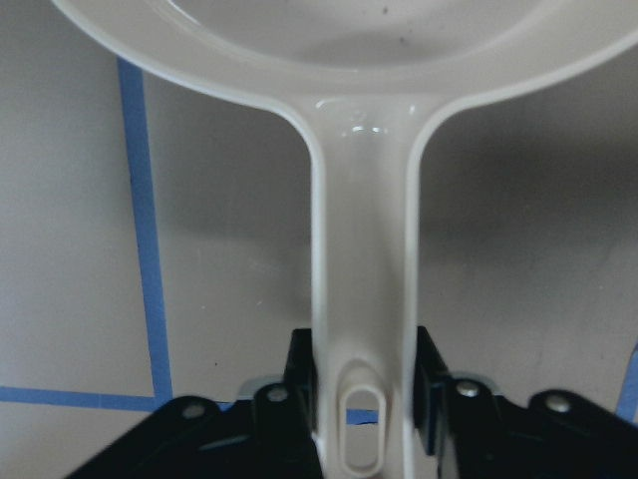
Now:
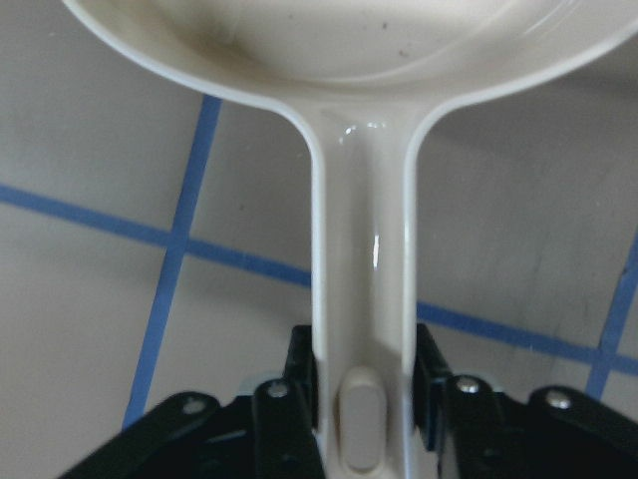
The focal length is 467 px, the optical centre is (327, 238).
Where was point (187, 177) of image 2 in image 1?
[148, 347]
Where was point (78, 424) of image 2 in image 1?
out of view
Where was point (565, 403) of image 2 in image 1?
on the gripper
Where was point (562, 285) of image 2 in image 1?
[568, 372]
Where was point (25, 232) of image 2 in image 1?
[14, 422]
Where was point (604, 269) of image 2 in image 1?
[614, 349]
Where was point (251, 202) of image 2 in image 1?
[221, 357]
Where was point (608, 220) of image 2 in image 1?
[615, 301]
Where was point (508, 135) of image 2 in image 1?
[487, 237]
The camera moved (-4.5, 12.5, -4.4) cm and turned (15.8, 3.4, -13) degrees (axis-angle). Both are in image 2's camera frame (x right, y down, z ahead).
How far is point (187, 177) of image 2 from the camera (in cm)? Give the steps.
Same point in image 1: (148, 347)
Lens distortion: small
Without the rotation = (148, 347) rotated by (-15.8, -3.4, 13) degrees = (57, 446)
Disparity in y = 446 − 177 = 269 px
Pixels from centre = 446 − 238 = 208 px
Depth = (focal length × move down − pixels from centre × move ahead) / disparity = (467 × 12.5 − 208 × (-4.4)) / 269 = (5837.5 − (-915.2)) / 269 = 6752.7 / 269 = 25.1 cm
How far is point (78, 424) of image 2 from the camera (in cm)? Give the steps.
Same point in image 1: out of view, so can't triangulate
Estimated depth ≈ 26.1 cm
